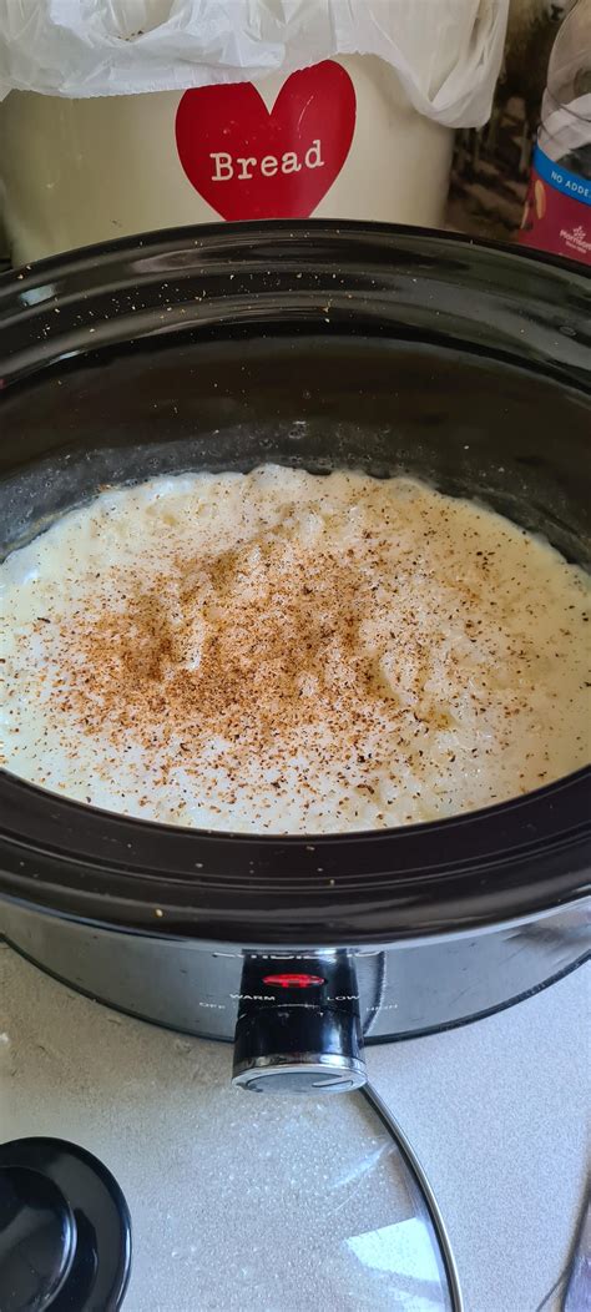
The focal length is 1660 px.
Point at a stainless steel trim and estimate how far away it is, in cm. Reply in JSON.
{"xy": [306, 1065], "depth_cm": 57.5}
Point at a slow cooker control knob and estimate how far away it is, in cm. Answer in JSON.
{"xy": [299, 1027], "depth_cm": 58.0}
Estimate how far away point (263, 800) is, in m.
0.717
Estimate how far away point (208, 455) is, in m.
0.854
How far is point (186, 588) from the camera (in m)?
0.825
